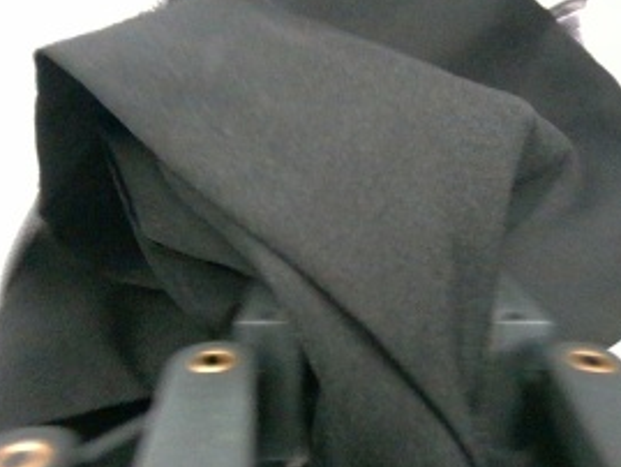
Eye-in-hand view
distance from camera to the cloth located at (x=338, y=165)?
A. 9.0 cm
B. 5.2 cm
A
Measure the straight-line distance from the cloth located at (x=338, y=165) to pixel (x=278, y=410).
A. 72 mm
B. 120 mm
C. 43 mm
C
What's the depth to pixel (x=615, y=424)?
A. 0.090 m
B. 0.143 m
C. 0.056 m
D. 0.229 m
C
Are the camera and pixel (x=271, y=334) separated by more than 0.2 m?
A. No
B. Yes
A
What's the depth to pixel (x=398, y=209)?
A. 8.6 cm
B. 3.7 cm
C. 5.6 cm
A
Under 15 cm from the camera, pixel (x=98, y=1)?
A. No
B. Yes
A
